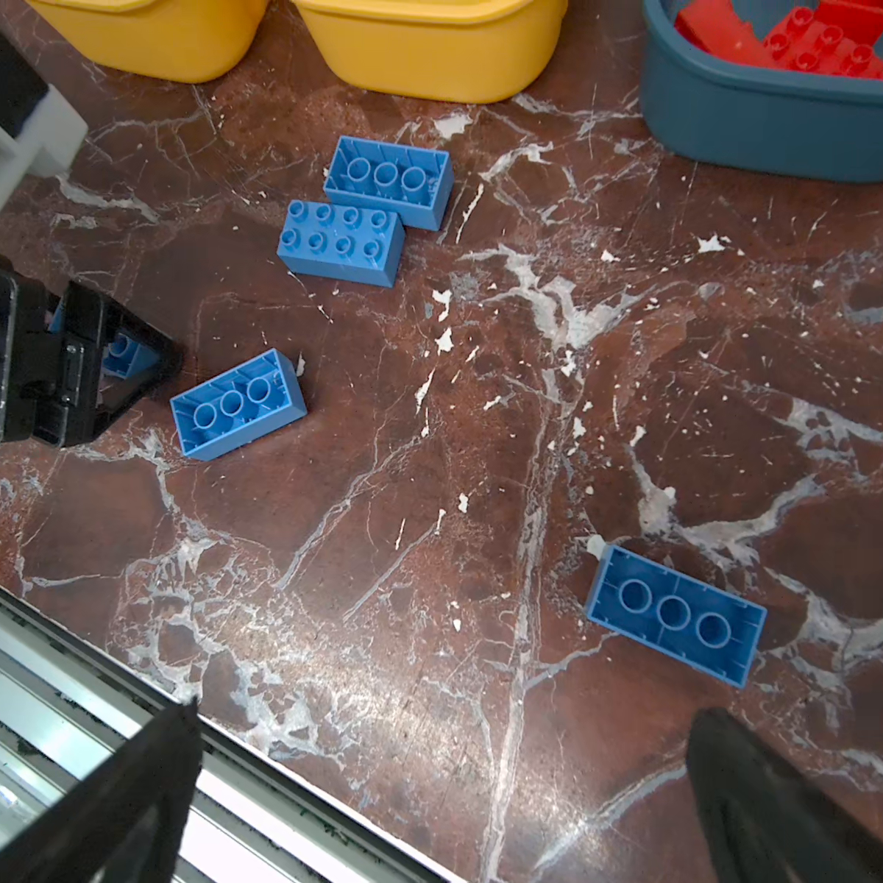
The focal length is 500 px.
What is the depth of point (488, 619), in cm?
24.2
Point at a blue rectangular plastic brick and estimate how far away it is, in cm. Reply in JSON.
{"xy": [649, 602], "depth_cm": 21.1}
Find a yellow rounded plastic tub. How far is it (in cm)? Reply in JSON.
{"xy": [448, 50], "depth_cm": 24.9}
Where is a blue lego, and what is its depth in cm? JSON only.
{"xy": [399, 179], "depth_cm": 26.9}
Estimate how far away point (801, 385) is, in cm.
23.4
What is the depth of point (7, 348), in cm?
20.0
